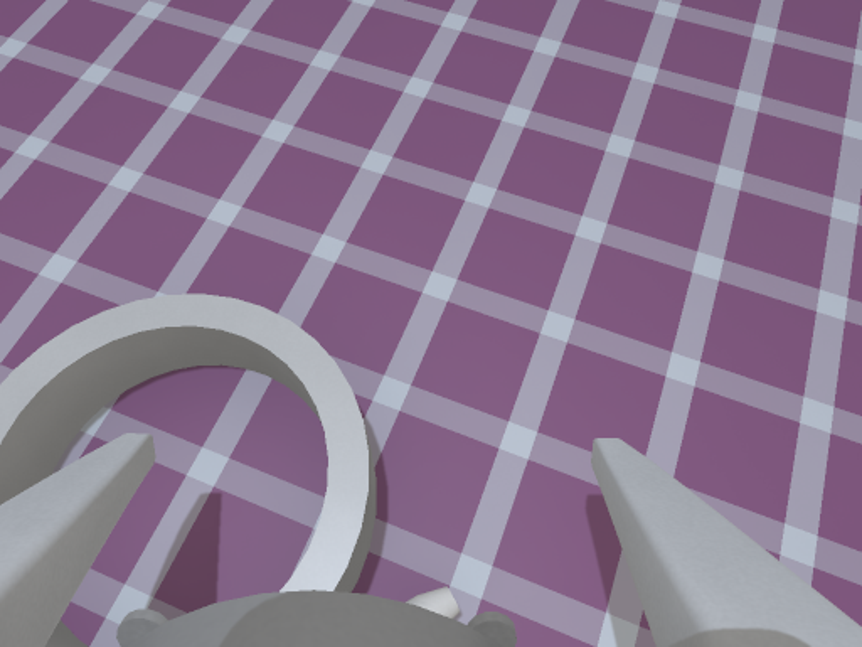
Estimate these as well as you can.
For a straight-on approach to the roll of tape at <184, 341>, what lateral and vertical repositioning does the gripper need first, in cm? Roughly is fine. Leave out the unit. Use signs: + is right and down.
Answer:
(-5, -1)
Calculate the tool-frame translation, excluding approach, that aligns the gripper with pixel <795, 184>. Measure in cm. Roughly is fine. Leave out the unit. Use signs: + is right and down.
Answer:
(13, -4)
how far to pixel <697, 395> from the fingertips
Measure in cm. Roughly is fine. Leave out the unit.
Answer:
10
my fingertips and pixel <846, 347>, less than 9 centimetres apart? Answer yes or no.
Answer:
no
